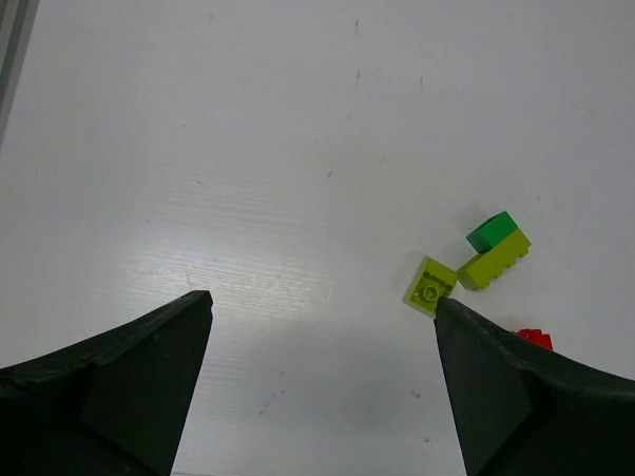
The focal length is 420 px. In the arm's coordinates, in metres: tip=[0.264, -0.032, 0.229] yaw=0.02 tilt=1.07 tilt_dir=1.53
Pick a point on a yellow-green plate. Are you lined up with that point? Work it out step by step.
Yellow-green plate: at (430, 286)
Going straight down, the gripper lands at: (300, 322)
Offset right in the picture ≈ 0.111 m
Offset up in the picture ≈ 0.032 m
Picture right, in the arm's axes = (cos(yaw), sin(yaw)) = (cos(0.02), sin(0.02)) = (1.000, 0.020)
Picture up, in the arm's axes = (-sin(yaw), cos(yaw)) = (-0.020, 1.000)
Move = offset right × picture right + offset up × picture up = 0.111 × (1.000, 0.020) + 0.032 × (-0.020, 1.000) = (0.110, 0.034) m
Target = tip + move = (0.264, -0.032) + (0.110, 0.034) = (0.374, 0.002) m
Distance to move = √(0.110² + 0.034²) = 0.115 m
Lined up (within 0.02 m)? 0.115 ≥ 0.02, so no
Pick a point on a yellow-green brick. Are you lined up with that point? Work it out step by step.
Yellow-green brick: at (494, 259)
Going straight down, the gripper lands at: (300, 322)
Offset right in the picture ≈ 0.163 m
Offset up in the picture ≈ 0.056 m
Picture right, in the arm's axes = (cos(yaw), sin(yaw)) = (cos(0.02), sin(0.02)) = (1.000, 0.020)
Picture up, in the arm's axes = (-sin(yaw), cos(yaw)) = (-0.020, 1.000)
Move = offset right × picture right + offset up × picture up = 0.163 × (1.000, 0.020) + 0.056 × (-0.020, 1.000) = (0.162, 0.059) m
Target = tip + move = (0.264, -0.032) + (0.162, 0.059) = (0.426, 0.027) m
Distance to move = √(0.162² + 0.059²) = 0.172 m
Lined up (within 0.02 m)? 0.172 ≥ 0.02, so no
